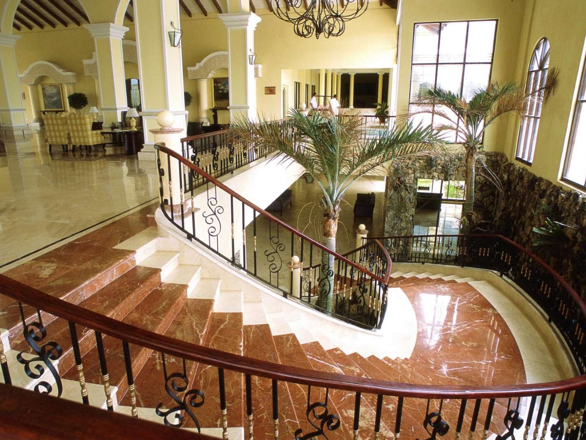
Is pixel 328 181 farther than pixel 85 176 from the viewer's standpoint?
No

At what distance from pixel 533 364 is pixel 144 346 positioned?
17.6 feet

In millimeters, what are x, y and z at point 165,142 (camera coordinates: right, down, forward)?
(-1394, -840, 4161)

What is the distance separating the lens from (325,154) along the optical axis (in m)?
5.35

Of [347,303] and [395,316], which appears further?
[347,303]

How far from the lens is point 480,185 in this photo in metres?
11.0

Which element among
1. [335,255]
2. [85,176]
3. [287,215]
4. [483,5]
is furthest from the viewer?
[287,215]

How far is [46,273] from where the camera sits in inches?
120

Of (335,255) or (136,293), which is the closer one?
(136,293)

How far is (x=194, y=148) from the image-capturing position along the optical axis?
5.61 meters

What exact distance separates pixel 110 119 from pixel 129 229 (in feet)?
26.1

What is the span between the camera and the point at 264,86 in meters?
15.5

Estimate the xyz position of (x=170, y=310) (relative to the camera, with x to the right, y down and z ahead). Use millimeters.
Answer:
(-1040, 765, 3242)

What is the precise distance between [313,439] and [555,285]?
543 cm

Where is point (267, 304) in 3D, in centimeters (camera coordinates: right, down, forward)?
(-28, 91, 419)

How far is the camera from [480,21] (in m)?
10.6

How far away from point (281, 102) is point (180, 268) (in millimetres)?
12748

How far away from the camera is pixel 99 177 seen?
21.9ft

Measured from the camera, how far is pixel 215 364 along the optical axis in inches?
55.3

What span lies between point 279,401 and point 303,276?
4.41 m

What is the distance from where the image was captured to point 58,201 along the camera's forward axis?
16.7ft

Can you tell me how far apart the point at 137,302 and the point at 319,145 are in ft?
10.3

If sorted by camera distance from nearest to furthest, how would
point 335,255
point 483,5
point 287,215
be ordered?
point 335,255 → point 483,5 → point 287,215
